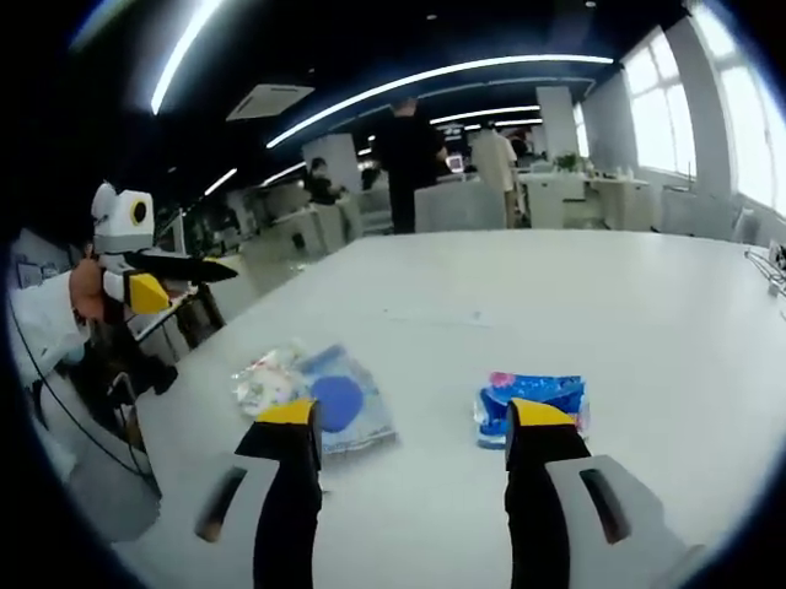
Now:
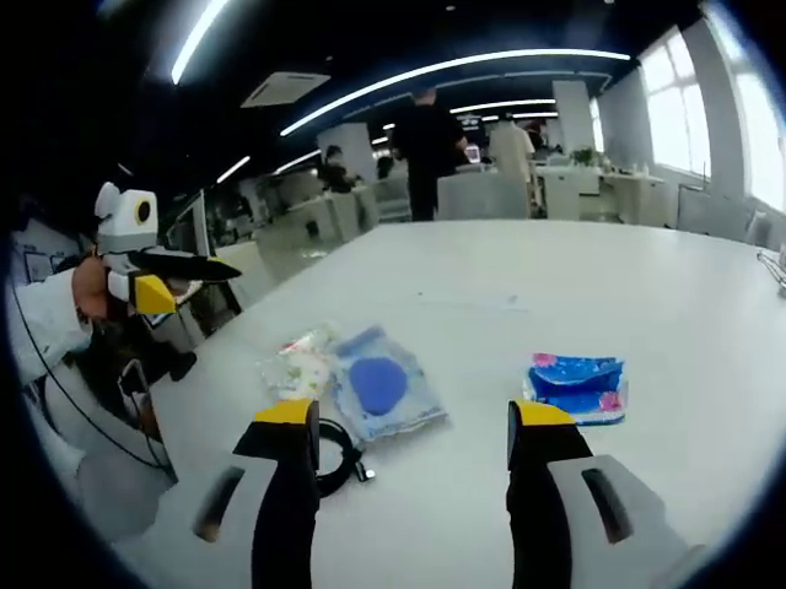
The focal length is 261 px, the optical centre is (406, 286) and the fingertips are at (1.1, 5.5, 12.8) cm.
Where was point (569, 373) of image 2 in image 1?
[527, 393]
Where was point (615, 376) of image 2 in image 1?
[576, 397]
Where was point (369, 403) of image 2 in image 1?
[325, 420]
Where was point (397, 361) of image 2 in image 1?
[355, 379]
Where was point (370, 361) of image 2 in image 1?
[330, 379]
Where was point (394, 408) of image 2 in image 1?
[349, 425]
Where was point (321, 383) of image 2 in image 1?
[282, 400]
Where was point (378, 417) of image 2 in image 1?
[334, 434]
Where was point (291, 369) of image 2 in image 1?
[255, 386]
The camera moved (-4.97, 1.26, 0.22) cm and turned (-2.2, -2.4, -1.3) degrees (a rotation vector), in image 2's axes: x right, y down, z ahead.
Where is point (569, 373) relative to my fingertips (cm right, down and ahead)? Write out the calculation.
Same point in image 1: (527, 393)
Lens distortion: too large to triangulate
Depth by eye ≈ 27.0 cm
Right of the camera ≈ 20.7 cm
Down from the camera ≈ 11.0 cm
From the fingertips = (right, down, depth) − fingertips = (20.7, 11.0, 27.0) − (1.1, 5.5, 12.8) = (19.6, 5.5, 14.2) cm
Would the fingertips close on that exact spot? no
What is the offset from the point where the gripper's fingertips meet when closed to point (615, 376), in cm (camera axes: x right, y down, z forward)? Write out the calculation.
Same point in image 1: (576, 397)
Lens distortion: too large to triangulate
Depth by eye ≈ 22.0 cm
Right of the camera ≈ 24.9 cm
Down from the camera ≈ 10.6 cm
From the fingertips = (right, down, depth) − fingertips = (24.9, 10.6, 22.0) − (1.1, 5.5, 12.8) = (23.8, 5.1, 9.2) cm
Would the fingertips close on that exact spot? no
